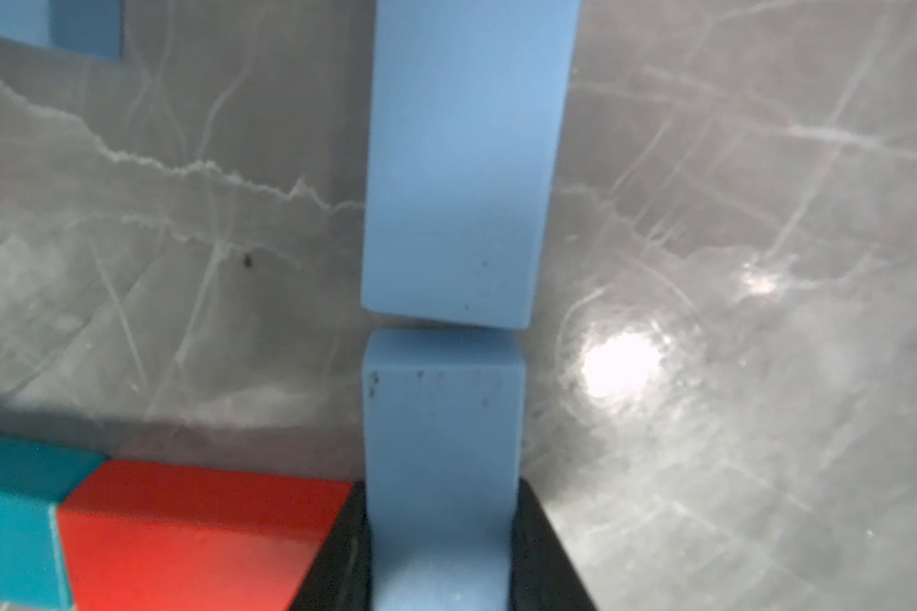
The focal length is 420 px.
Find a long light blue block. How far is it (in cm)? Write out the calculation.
Location: (445, 381)
Opposite edges: (367, 486), (517, 486)
Size in the image = 517 - 367 = 150 px
Actual size ≈ 2.8 cm
Depth = focal length * actual size / size in the image = 420 * 2.8 / 150 = 7.8 cm
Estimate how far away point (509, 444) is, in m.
0.08
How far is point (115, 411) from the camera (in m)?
0.10
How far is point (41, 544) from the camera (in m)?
0.09
